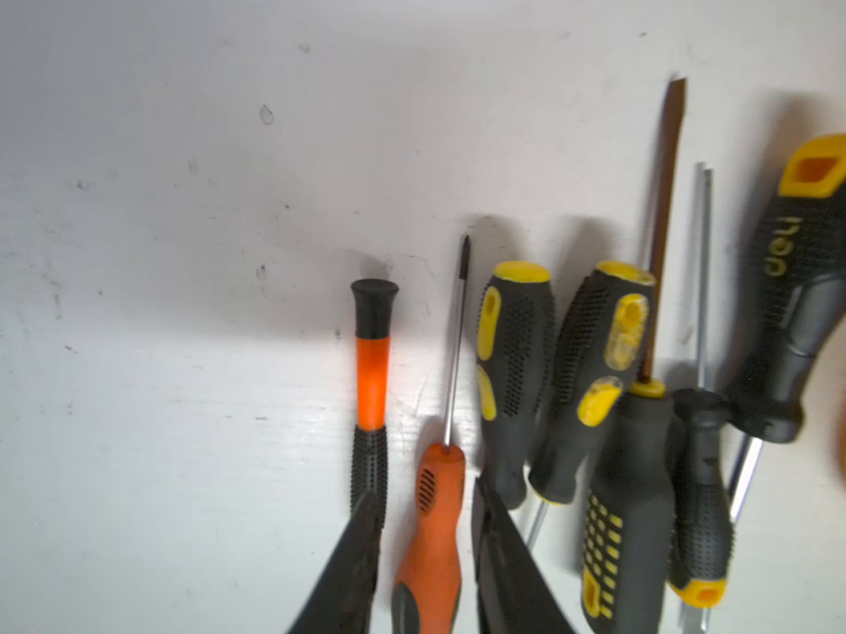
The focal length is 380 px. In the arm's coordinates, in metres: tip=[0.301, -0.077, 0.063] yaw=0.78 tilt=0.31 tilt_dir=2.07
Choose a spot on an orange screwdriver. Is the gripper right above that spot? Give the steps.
Orange screwdriver: at (429, 546)
Where the gripper would land: (414, 408)
Error right in the picture ≈ 0.004 m
Error up in the picture ≈ -0.042 m
Picture right, in the arm's axes = (cos(yaw), sin(yaw)) = (cos(0.78), sin(0.78)) = (0.711, 0.703)
Picture up, in the arm's axes = (-sin(yaw), cos(yaw)) = (-0.703, 0.711)
Move = error right × picture right + error up × picture up = 0.004 × (0.711, 0.703) + (-0.042) × (-0.703, 0.711) = (0.032, -0.027) m
Goal = tip + move = (0.301, -0.077) + (0.032, -0.027) = (0.333, -0.104) m
Length of the move = √(0.032² + (-0.027)²) = 0.042 m
Lined up (within 0.02 m)? 0.042 ≥ 0.02, so no
